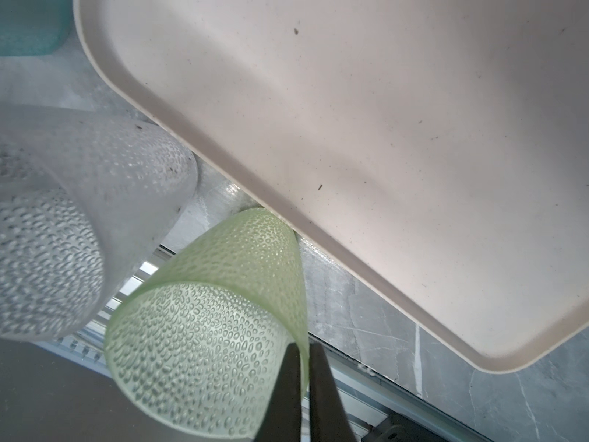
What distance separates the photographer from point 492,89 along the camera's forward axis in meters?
0.136

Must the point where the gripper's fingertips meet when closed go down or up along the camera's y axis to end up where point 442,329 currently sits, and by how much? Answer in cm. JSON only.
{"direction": "down", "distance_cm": 3.5}

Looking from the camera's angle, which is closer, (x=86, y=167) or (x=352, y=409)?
(x=86, y=167)

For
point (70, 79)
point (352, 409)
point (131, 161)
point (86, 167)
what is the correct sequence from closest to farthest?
point (86, 167)
point (131, 161)
point (70, 79)
point (352, 409)

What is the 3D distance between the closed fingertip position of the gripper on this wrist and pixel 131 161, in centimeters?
9.9

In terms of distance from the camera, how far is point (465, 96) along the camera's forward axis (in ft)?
0.453

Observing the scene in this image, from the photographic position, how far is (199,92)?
0.485 ft

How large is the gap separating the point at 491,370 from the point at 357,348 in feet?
0.365

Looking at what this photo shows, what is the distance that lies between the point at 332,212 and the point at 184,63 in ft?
0.399

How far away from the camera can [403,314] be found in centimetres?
20.5

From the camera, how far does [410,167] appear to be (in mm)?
156

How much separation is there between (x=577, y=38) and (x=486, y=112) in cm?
5.3

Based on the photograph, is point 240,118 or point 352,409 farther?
point 352,409

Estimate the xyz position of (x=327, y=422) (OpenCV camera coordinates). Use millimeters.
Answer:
(8, 46, 61)

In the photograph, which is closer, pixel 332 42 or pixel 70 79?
pixel 332 42

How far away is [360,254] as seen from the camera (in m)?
0.182

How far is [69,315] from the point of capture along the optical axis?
103 mm

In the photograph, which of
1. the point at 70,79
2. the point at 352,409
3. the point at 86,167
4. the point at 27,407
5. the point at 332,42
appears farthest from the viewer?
the point at 27,407

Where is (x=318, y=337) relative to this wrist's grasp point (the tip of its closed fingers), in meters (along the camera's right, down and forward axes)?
(0.017, 0.047, 0.124)

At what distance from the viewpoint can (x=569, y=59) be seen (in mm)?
127

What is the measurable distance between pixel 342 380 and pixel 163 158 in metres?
0.235

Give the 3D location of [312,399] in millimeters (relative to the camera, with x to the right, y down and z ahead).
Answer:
(5, 47, 71)

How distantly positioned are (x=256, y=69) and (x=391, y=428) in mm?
341

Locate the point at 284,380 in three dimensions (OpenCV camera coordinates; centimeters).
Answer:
(-0.3, 4.4, 7.6)

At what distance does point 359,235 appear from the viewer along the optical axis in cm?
17.6

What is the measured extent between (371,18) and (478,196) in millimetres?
123

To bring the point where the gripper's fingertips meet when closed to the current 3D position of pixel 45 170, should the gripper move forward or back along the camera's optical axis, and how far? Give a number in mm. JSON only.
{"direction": "back", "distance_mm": 23}
